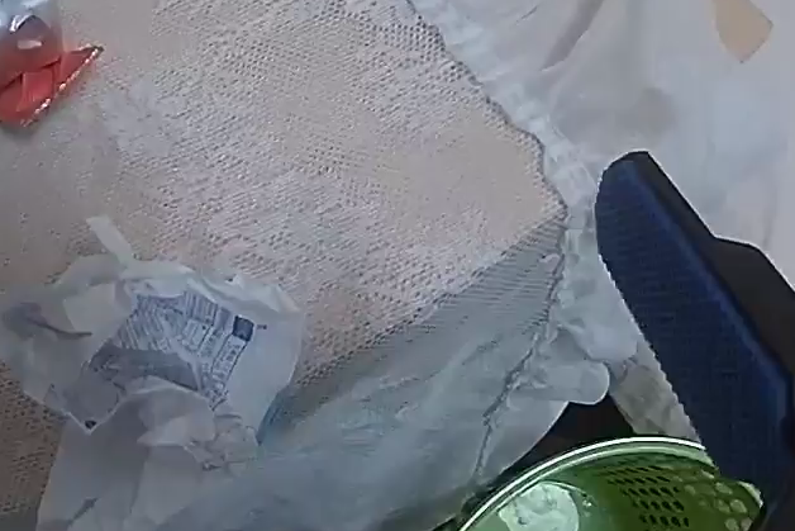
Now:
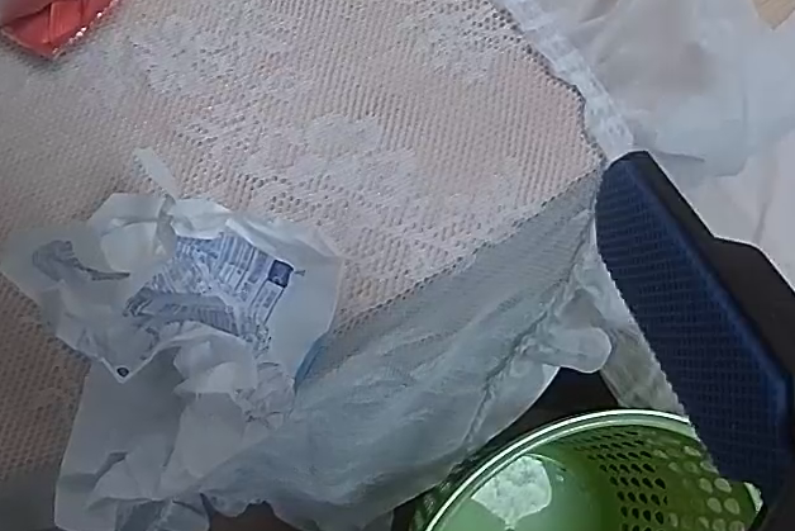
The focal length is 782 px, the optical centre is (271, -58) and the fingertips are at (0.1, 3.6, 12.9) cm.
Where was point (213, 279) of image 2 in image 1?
[175, 336]
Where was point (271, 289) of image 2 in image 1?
[234, 343]
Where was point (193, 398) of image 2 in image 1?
[151, 449]
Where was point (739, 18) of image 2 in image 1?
[703, 55]
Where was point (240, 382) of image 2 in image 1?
[196, 434]
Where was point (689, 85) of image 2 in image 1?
[650, 127]
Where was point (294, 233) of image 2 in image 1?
[253, 290]
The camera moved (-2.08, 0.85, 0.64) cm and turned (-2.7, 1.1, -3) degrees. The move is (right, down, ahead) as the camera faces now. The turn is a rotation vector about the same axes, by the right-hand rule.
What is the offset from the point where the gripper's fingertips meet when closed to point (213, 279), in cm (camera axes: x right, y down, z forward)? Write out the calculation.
Match in image 1: (175, 336)
Lens distortion: too large to triangulate
Depth by eye ~ 19.4 cm
Right of the camera ~ -1.5 cm
Down from the camera ~ 8.9 cm
From the fingertips = (right, down, depth) - fingertips = (-1.5, 8.9, 19.4) - (0.1, 3.6, 12.9) = (-1.6, 5.3, 6.5) cm
Between the fingers? no
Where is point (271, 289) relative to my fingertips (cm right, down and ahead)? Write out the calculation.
Match in image 1: (234, 343)
Lens distortion: too large to triangulate
Depth by eye ~ 20.6 cm
Right of the camera ~ 0.0 cm
Down from the camera ~ 9.8 cm
From the fingertips = (right, down, depth) - fingertips = (0.0, 9.8, 20.6) - (0.1, 3.6, 12.9) = (-0.1, 6.2, 7.7) cm
Between the fingers? no
